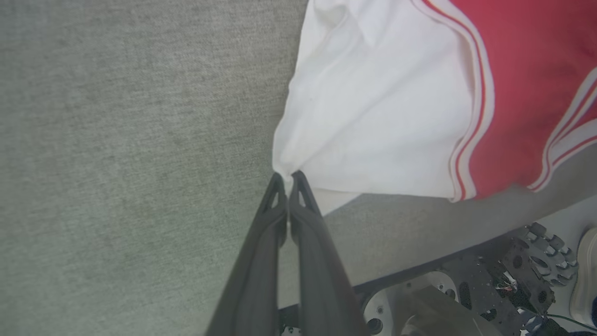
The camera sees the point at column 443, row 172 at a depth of 14.2cm.
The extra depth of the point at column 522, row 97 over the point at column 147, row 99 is 2.9cm.
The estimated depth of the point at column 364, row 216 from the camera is 14.0cm.
